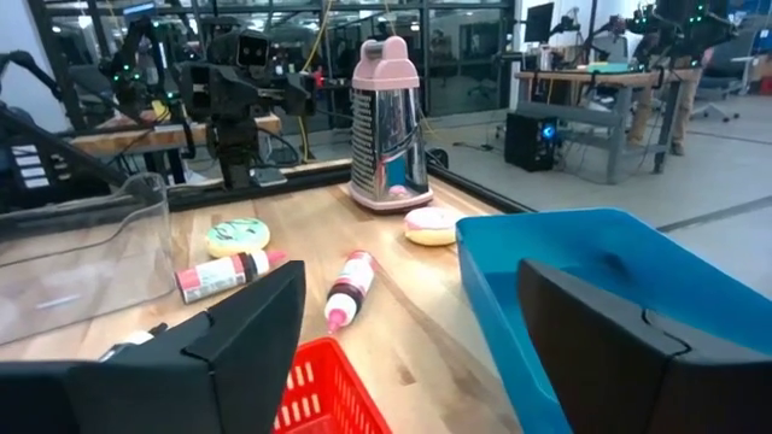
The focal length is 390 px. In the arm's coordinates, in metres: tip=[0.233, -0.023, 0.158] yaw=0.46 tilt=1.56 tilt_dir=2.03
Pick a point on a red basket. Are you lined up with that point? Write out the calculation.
Red basket: at (328, 405)
Going straight down, the gripper lands: below the picture
Gap right in the picture: about -0.066 m
Gap up in the picture: about 0.111 m
Picture right, in the arm's axes = (cos(yaw), sin(yaw)) = (cos(0.46), sin(0.46)) = (0.896, 0.444)
Picture up, in the arm's axes = (-sin(yaw), cos(yaw)) = (-0.444, 0.896)
Move = gap right * picture right + gap up * picture up = -0.066 * (0.896, 0.444) + 0.111 * (-0.444, 0.896) = (-0.108, 0.070) m
New position = tip + move = (0.233, -0.023) + (-0.108, 0.070) = (0.125, 0.047) m
Distance to move = sqrt((-0.108)^2 + 0.070^2) = 0.129 m
Lined up (within 0.02 m)? 0.129 >= 0.02, so no
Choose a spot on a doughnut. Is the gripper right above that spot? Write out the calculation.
Doughnut: at (239, 235)
Going straight down, the gripper lands: below the picture
Gap right in the picture: about -0.214 m
Gap up in the picture: about 0.370 m
Picture right, in the arm's axes = (cos(yaw), sin(yaw)) = (cos(0.46), sin(0.46)) = (0.896, 0.444)
Picture up, in the arm's axes = (-sin(yaw), cos(yaw)) = (-0.444, 0.896)
Move = gap right * picture right + gap up * picture up = -0.214 * (0.896, 0.444) + 0.370 * (-0.444, 0.896) = (-0.356, 0.237) m
New position = tip + move = (0.233, -0.023) + (-0.356, 0.237) = (-0.123, 0.214) m
Distance to move = sqrt((-0.356)^2 + 0.237^2) = 0.428 m
Lined up (within 0.02 m)? 0.428 >= 0.02, so no
